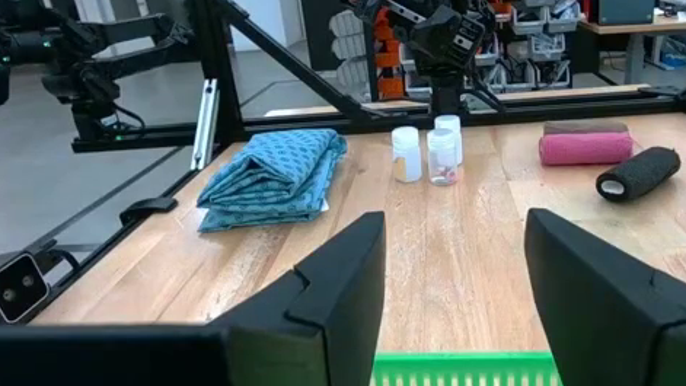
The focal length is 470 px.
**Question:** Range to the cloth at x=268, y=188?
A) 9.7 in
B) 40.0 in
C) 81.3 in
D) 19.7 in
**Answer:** D

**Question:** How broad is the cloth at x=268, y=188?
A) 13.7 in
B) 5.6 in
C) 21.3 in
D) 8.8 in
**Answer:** B

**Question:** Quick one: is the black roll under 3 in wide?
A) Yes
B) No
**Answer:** A

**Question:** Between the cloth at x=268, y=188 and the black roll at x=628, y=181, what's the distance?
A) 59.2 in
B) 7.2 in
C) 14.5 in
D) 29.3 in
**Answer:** C

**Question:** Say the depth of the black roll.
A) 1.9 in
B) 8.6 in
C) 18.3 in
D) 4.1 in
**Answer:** C

